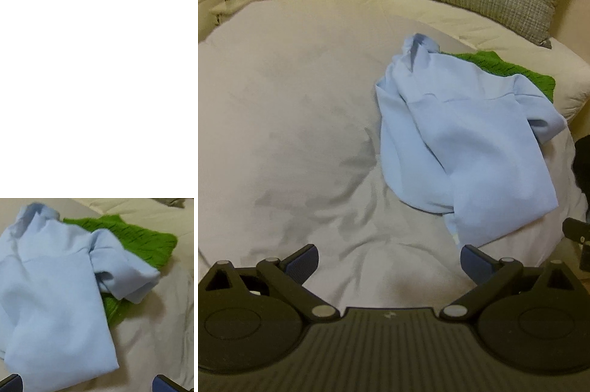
The range from the camera to the blue shirt at pixel x=49, y=308 is 29.8 centimetres.
The nearer to the camera, of the surface at x=112, y=384 and the surface at x=73, y=231, is the surface at x=112, y=384.
The distance from the camera to the green sweater at pixel x=137, y=239 is 47.9 centimetres.
In the comparison between the surface at x=70, y=312 and the surface at x=152, y=355, the closer to the camera is the surface at x=70, y=312.
The distance between the camera and the surface at x=9, y=333 comes out to 32.4 centimetres.
